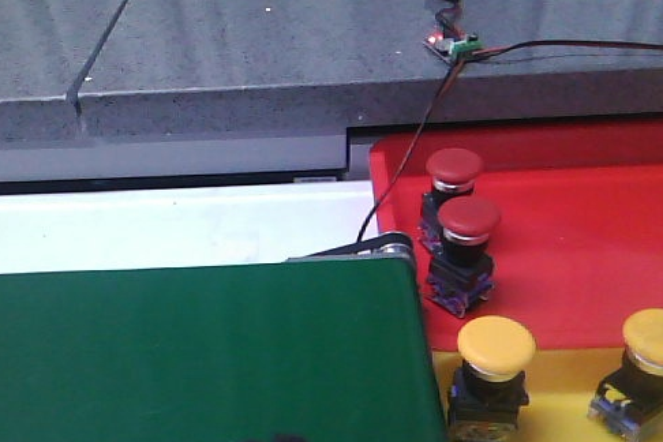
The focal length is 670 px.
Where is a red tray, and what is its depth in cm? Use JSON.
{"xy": [599, 242], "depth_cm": 50.1}
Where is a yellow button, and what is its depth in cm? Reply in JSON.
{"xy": [498, 345], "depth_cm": 33.8}
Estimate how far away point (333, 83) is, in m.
0.525
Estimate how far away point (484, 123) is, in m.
0.555
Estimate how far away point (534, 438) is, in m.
0.384
